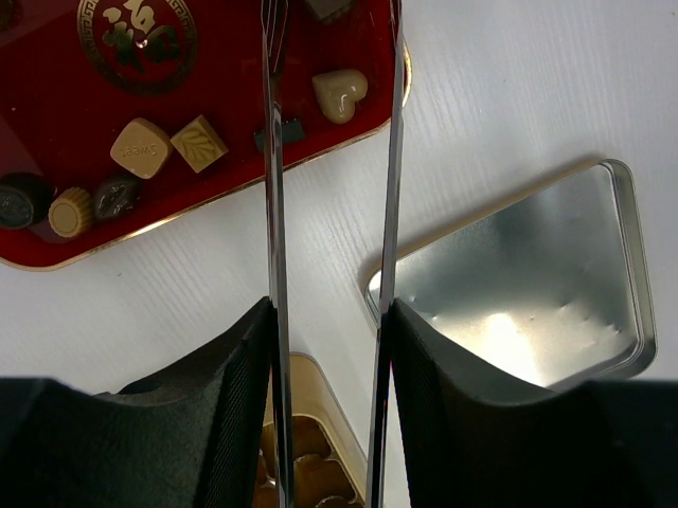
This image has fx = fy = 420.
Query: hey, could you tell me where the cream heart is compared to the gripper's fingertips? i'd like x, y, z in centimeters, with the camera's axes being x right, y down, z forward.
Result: (0.3, -10.3, 6.6)
